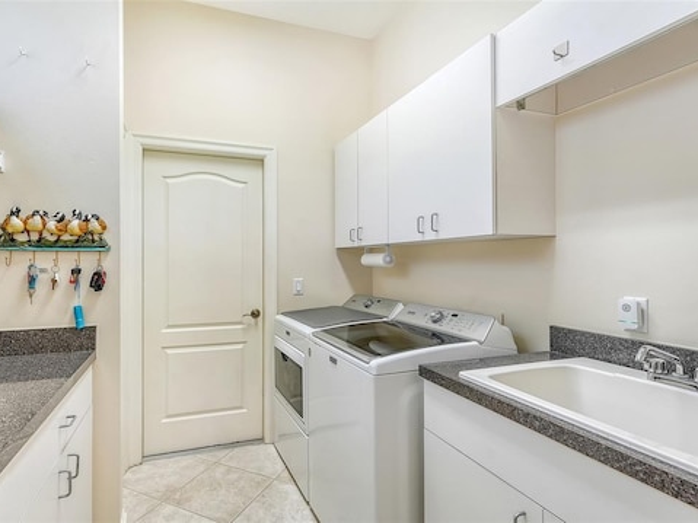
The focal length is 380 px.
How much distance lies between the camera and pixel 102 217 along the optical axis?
1.48m

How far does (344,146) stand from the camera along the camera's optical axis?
100 inches

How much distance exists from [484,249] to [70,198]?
188 cm

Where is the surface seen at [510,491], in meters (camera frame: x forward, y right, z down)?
(1.06, 0.42, 0.61)

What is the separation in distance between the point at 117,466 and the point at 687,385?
2.00m

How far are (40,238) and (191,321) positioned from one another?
119cm

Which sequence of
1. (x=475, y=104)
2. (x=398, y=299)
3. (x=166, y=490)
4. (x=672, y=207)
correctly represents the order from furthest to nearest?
(x=398, y=299)
(x=166, y=490)
(x=475, y=104)
(x=672, y=207)

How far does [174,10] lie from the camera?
2311 millimetres

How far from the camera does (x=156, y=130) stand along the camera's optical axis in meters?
2.27

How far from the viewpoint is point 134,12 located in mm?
2217

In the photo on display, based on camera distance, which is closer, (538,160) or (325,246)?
(538,160)

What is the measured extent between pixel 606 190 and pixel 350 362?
3.67ft

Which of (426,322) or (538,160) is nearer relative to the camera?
(538,160)

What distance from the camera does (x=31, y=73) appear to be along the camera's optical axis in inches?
54.5

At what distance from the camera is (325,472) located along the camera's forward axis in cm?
175

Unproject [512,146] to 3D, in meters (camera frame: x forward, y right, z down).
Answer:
(1.51, 0.60, -0.43)

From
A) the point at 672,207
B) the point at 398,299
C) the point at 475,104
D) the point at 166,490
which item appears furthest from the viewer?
the point at 398,299

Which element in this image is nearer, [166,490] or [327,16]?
[166,490]

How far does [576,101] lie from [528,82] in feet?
0.91

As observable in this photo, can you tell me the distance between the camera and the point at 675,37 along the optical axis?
3.68ft

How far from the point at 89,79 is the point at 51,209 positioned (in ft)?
1.84

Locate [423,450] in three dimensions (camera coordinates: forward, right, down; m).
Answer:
(1.47, 0.27, 0.71)

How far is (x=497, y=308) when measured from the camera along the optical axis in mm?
1881
